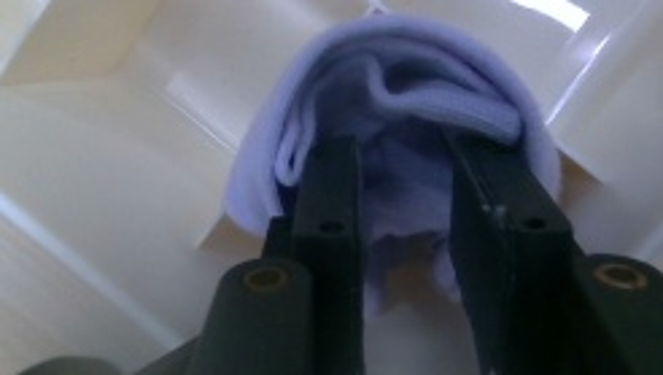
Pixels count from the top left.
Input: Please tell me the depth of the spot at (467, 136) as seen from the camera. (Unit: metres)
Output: 0.099
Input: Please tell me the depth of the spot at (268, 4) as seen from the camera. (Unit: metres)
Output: 0.162
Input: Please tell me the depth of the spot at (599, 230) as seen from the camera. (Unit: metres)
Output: 0.104
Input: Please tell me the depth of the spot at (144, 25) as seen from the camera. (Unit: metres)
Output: 0.167
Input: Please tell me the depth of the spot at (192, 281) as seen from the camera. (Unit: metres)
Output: 0.117
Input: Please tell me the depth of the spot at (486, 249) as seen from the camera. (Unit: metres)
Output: 0.080
